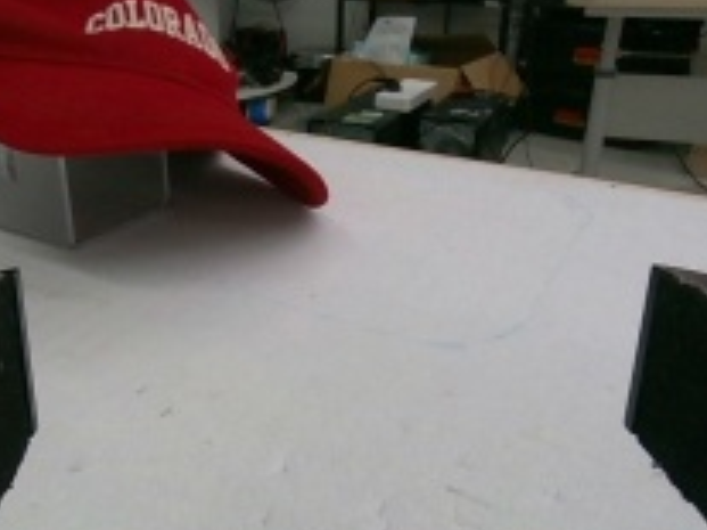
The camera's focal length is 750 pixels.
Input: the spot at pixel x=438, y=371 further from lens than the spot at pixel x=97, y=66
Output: No
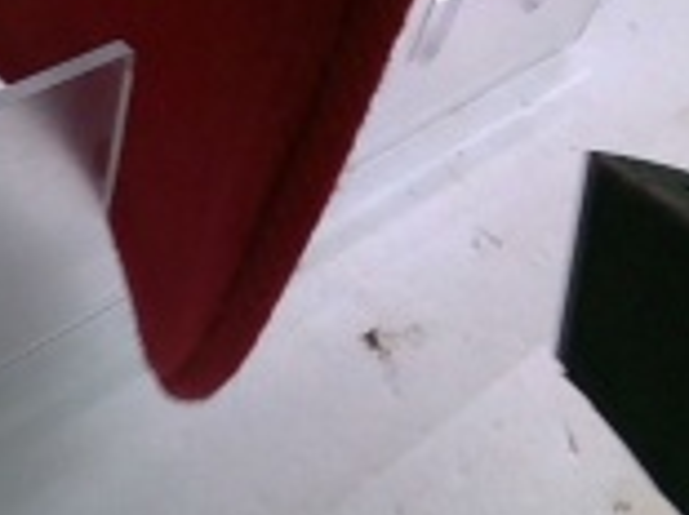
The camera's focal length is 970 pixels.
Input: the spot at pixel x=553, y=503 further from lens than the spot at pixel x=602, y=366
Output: Yes
